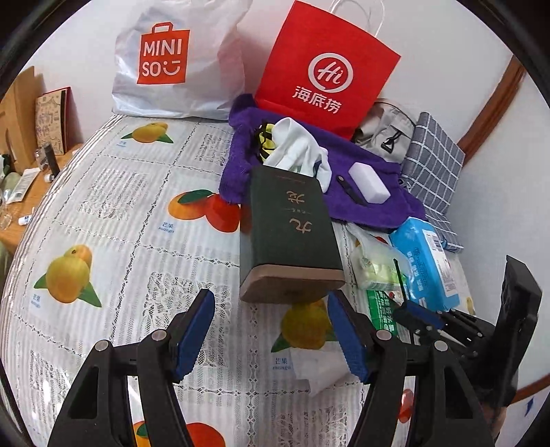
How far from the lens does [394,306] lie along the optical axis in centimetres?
24.5

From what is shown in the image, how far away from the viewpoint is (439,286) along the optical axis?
0.729 ft

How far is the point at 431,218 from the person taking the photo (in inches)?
16.82

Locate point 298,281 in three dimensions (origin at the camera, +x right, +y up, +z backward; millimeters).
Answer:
(20, -31, -153)

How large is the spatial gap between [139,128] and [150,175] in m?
0.125

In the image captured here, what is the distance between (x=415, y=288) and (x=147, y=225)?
1.193ft

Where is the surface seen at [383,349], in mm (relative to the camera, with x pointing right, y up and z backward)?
(43, -42, -65)

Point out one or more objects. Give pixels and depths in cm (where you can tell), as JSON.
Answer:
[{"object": "white sponge", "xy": [370, 182], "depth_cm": 33.7}, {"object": "white MINISO bag", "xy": [172, 58]}, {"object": "beige bag", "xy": [385, 131], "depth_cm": 40.1}, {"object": "dark green box", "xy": [292, 234], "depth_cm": 16.9}, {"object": "purple towel", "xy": [340, 156], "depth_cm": 40.9}, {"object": "grey checked cloth", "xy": [433, 155], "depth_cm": 36.3}]

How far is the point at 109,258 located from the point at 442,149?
672 millimetres

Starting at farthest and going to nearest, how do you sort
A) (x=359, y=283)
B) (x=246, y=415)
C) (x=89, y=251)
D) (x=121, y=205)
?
(x=359, y=283)
(x=121, y=205)
(x=89, y=251)
(x=246, y=415)

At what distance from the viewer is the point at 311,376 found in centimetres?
16.7

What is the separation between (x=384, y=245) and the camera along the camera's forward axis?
26.0 cm

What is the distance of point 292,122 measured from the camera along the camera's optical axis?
0.224m

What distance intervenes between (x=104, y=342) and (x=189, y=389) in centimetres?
10.3

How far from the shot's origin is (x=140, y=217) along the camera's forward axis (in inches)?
7.61

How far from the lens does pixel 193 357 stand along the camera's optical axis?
0.244 ft

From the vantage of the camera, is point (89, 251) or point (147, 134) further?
point (147, 134)

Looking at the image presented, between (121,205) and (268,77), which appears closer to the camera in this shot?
(121,205)
